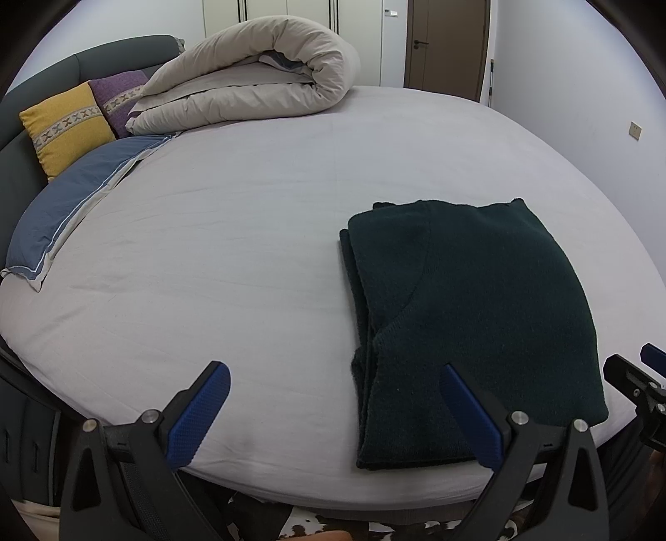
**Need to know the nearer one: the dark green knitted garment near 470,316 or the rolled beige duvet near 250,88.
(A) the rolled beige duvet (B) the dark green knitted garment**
(B)

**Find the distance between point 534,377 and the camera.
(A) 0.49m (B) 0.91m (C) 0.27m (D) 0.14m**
(D)

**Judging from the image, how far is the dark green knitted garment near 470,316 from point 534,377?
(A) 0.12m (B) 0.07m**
(B)

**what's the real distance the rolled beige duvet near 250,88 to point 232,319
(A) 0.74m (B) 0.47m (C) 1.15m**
(A)

